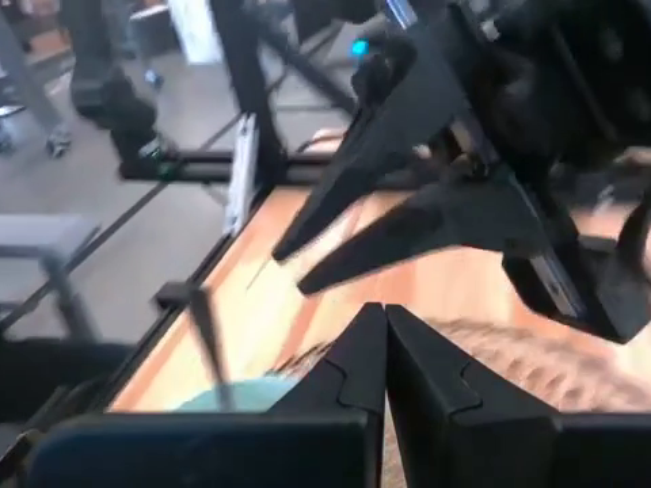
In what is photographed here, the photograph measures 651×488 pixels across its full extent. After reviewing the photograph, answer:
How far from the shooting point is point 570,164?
14.0 centimetres

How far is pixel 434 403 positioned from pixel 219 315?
405 mm

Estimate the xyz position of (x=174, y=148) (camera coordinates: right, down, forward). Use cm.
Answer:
(-25.0, -15.9, 73.1)

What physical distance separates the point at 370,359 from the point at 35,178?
2.700 metres

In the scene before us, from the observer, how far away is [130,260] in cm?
167.5

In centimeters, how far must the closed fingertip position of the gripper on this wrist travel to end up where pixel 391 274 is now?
34.8

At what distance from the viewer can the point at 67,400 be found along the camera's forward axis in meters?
0.356

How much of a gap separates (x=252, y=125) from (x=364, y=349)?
0.529 m

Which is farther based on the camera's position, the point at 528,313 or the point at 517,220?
the point at 528,313

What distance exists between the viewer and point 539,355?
34.2 centimetres

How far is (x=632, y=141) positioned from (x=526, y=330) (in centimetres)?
27.5

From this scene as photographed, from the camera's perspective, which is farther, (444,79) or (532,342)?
(532,342)

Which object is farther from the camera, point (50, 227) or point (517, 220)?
point (50, 227)

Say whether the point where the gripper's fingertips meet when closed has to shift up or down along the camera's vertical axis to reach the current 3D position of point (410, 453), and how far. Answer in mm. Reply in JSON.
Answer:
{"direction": "down", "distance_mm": 20}

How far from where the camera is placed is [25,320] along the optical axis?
4.888 ft

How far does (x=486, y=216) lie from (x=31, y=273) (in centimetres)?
191.1

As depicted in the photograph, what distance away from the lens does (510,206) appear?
143 millimetres

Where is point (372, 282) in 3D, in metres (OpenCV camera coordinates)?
(0.049, 0.040, 0.448)

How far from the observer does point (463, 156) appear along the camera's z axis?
0.147 meters

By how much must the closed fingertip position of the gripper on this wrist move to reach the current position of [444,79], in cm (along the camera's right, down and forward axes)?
(2.2, -6.9, 2.4)

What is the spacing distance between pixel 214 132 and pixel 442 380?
120.09 inches

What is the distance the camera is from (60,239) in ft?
2.263

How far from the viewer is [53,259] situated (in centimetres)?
68.7

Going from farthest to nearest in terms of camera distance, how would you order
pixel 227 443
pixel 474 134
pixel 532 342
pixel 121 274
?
pixel 121 274, pixel 532 342, pixel 474 134, pixel 227 443

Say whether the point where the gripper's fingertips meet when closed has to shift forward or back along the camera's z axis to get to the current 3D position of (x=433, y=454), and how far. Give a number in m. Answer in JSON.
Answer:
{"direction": "back", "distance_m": 0.043}

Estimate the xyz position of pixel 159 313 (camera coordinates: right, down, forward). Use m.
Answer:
(-0.175, 0.074, 0.466)

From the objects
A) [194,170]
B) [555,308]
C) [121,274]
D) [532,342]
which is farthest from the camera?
[121,274]
